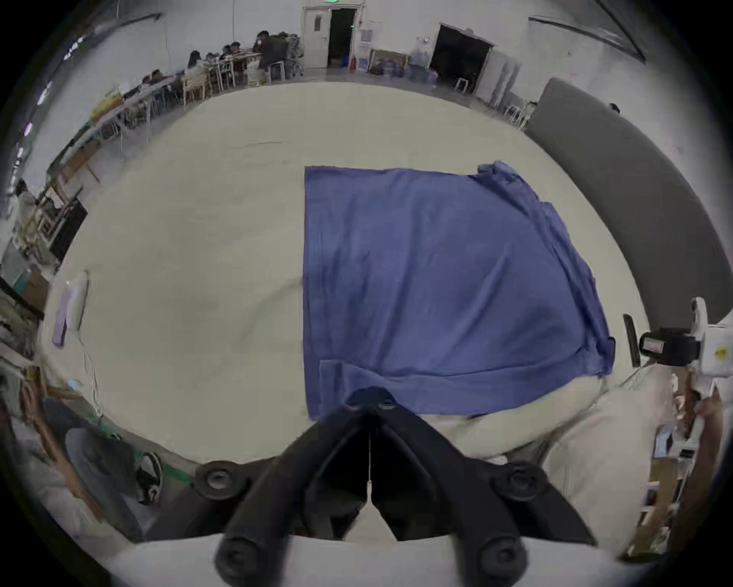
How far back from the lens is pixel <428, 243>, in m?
0.291 m

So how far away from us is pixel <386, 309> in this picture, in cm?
24.7 cm

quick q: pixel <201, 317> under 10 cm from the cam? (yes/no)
no

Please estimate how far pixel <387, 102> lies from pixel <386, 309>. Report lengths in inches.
34.6 in

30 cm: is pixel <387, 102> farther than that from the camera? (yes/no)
yes

